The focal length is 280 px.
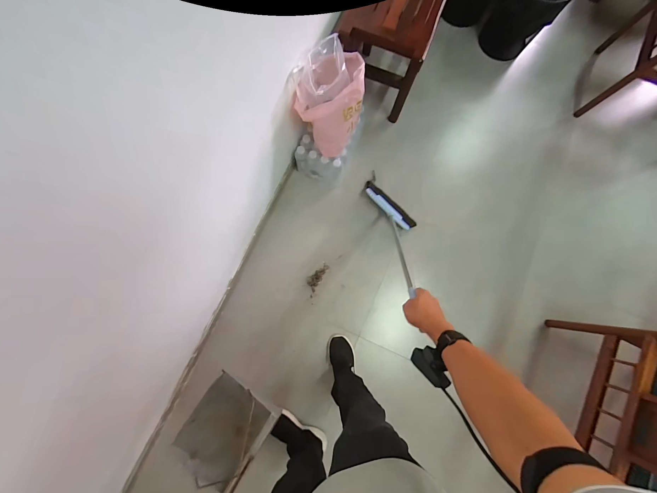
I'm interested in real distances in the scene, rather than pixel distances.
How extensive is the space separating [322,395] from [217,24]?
127.0 cm

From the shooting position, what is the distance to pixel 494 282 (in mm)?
1254

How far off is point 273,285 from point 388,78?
3.282 ft

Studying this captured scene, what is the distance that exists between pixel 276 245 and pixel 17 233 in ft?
2.91

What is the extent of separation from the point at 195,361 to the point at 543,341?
151.5 centimetres

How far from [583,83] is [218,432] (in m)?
2.18

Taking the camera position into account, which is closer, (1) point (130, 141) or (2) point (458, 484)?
(1) point (130, 141)

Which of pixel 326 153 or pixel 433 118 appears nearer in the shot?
pixel 326 153

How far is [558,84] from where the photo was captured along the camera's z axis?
1.32 metres

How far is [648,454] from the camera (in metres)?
0.72

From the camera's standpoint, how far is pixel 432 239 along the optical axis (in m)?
1.35

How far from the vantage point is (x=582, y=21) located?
149.1cm

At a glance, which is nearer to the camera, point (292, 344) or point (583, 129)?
point (292, 344)

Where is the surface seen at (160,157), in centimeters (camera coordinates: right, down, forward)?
(-38.9, -20.7, 64.2)

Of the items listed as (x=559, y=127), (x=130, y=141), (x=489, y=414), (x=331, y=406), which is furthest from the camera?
(x=559, y=127)

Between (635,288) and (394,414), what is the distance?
1.27 meters

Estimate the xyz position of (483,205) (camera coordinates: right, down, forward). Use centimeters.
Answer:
(73.6, -19.1, 131.2)

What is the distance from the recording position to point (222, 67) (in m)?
0.72

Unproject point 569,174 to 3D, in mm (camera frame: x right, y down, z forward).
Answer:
(1194, -356, 1369)

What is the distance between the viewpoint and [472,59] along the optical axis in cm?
137.7

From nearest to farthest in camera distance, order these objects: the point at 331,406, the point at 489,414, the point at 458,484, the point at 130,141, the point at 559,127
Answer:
the point at 489,414
the point at 130,141
the point at 458,484
the point at 331,406
the point at 559,127

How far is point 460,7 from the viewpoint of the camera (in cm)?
145.5

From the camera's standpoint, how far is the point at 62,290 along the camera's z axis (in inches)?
17.74
